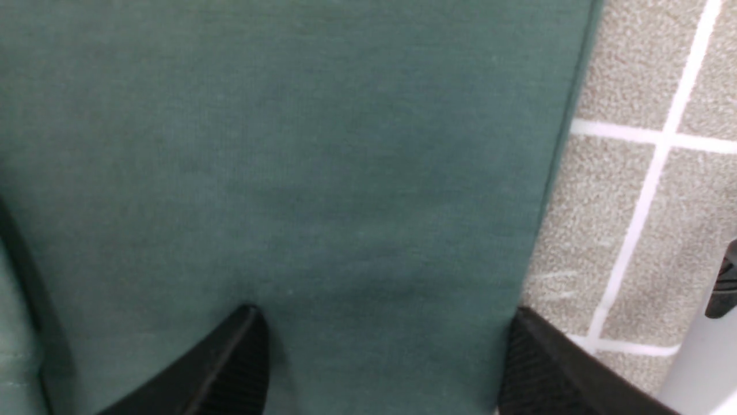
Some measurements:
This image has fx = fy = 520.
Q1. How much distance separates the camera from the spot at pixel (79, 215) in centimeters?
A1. 10.9

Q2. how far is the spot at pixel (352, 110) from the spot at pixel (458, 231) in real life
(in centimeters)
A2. 3.3

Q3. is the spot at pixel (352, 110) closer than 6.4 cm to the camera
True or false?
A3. False

